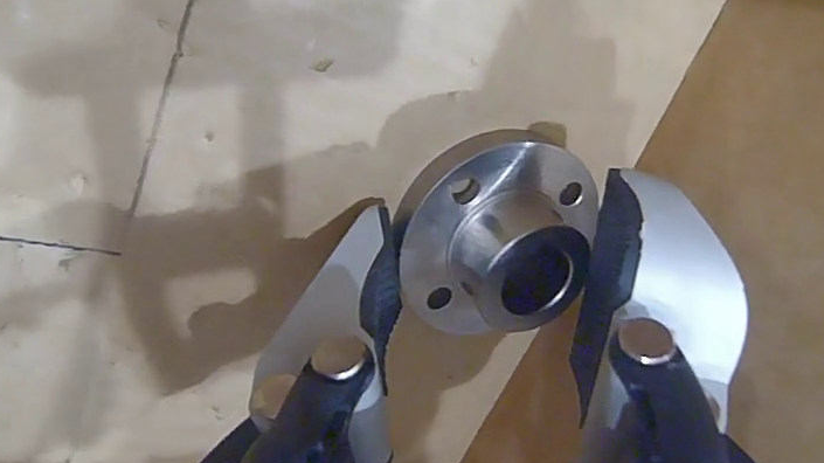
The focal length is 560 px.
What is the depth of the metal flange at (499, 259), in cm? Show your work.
Actual size: about 4.4 cm
Endpoints: (499, 132), (499, 332)
Size in the image = 332 - 132 = 200 px
Depth = focal length * actual size / size in the image = 560 * 4.4 / 200 = 12.3 cm
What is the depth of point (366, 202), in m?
0.124
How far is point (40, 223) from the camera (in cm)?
9.9
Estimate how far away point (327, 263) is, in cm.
10.9
